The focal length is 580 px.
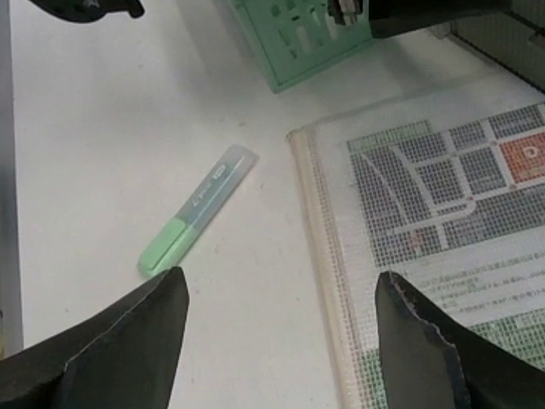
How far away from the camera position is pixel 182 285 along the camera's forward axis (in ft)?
0.491

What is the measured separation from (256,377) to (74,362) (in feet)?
0.907

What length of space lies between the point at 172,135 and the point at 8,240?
0.521 ft

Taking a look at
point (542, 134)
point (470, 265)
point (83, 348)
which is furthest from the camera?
point (542, 134)

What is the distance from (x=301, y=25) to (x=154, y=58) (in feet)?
0.568

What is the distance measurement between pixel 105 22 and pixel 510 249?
0.468 meters

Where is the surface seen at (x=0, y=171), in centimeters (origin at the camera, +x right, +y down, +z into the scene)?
(-24.4, -3.0, 53.6)

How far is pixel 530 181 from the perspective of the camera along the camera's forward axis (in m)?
0.358

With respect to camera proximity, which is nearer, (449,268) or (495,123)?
(449,268)

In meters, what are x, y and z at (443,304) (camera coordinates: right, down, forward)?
(0.101, 0.059, 0.335)

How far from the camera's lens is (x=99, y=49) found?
58.9cm

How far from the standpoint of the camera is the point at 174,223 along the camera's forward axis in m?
0.421

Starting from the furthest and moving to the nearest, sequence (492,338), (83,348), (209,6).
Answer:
(209,6)
(492,338)
(83,348)

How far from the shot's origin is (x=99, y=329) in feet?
0.337

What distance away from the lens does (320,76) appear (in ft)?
1.546

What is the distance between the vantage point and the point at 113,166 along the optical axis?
1.608ft

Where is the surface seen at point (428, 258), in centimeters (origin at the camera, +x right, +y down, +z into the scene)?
(9.7, 3.3, 35.4)

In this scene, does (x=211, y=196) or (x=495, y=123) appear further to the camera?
(x=211, y=196)

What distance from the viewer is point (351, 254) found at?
373 millimetres

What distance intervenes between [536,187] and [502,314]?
0.089 meters

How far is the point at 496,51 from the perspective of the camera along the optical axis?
402 mm

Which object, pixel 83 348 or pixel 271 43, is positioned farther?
pixel 271 43

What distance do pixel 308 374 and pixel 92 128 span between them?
1.010 feet
